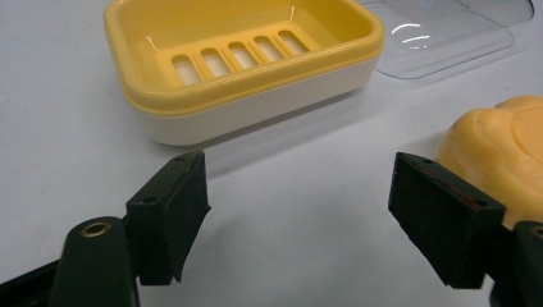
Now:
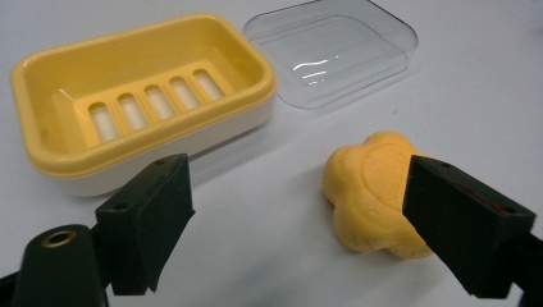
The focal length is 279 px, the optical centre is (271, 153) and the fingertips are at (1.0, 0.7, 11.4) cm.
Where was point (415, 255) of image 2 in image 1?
out of view
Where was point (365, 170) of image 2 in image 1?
[519, 133]
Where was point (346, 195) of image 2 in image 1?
[494, 161]
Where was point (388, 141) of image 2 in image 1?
[537, 105]
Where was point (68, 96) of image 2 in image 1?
[153, 45]
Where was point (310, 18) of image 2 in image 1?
out of view
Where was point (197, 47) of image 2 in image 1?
[283, 7]
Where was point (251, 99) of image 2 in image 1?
[352, 54]
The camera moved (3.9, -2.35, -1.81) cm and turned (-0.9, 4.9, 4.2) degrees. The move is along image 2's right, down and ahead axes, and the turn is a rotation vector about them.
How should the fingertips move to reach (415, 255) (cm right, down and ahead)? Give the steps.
Match in image 1: out of view, so can't triangulate
Estimated depth ≈ 12.5 cm
Right of the camera = (x − centre x) × depth ÷ focal length = (415 − 271) × 12.5 ÷ 279 = 6.5 cm
Down from the camera = (y − centre y) × depth ÷ focal length = (255 − 153) × 12.5 ÷ 279 = 4.6 cm
Offset = (right, down, depth) − fingertips = (6.5, 4.6, 12.5) − (1.0, 0.7, 11.4) = (5.5, 3.9, 1.1) cm
Is that point where the fingertips would close? no
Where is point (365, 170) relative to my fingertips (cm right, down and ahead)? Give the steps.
Match in image 1: (519, 133)
Lens distortion: small
Without the rotation = (519, 133) rotated by (0.9, -4.9, -4.2) degrees = (478, 114)
Disparity in x = 478 − 365 = 113 px
Pixels from centre = 478 − 271 = 207 px
Depth = (focal length × move right − pixels from centre × move ahead) ÷ disparity = (279 × 3.9 − 207 × (-1.81)) ÷ 113 = (1088.1 − (-374.67)) ÷ 113 = 1462.77 ÷ 113 = 12.9 cm
Right of the camera = (x − centre x) × depth ÷ focal length = (365 − 271) × 12.9 ÷ 279 = 4.3 cm
Down from the camera = (y − centre y) × depth ÷ focal length = (170 − 153) × 12.9 ÷ 279 = 0.8 cm
Offset = (right, down, depth) − fingertips = (4.3, 0.8, 12.9) − (1.0, 0.7, 11.4) = (3.3, 0.1, 1.5) cm
Is that point where the fingertips would close? maybe
